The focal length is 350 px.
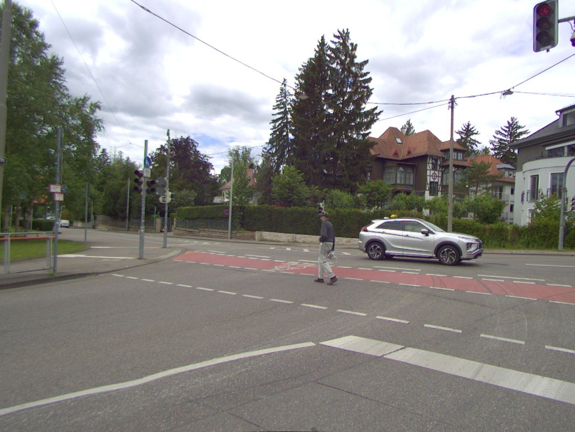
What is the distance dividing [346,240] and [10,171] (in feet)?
51.5

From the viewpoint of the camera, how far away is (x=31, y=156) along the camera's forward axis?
17.5 meters

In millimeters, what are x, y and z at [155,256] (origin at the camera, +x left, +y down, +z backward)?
(4909, 1451, -13136)

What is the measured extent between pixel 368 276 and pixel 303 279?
5.68ft

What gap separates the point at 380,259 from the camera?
1326 cm

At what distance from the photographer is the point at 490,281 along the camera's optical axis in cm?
858

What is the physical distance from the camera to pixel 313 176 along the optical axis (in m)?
40.9

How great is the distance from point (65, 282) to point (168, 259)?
4.31 metres

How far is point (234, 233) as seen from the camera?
34.6m

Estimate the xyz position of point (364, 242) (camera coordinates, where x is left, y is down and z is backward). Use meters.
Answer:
(-3.10, 1.03, -14.29)

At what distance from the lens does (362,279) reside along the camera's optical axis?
28.1ft

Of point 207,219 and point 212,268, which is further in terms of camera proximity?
point 207,219

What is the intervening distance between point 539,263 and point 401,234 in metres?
4.65

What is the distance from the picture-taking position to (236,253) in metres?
14.7

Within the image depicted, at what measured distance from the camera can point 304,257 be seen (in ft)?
44.3

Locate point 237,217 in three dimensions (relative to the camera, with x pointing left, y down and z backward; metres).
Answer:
(4.93, 0.17, -34.60)

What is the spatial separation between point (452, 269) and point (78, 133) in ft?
68.7

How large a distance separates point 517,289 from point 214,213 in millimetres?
32011

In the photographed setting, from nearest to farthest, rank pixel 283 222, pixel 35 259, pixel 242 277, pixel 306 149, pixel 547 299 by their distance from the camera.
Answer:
1. pixel 547 299
2. pixel 242 277
3. pixel 35 259
4. pixel 283 222
5. pixel 306 149

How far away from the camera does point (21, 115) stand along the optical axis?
18.1m

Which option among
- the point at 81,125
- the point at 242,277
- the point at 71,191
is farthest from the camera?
the point at 81,125

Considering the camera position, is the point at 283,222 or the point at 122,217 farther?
the point at 122,217

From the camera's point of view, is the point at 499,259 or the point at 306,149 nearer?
the point at 499,259
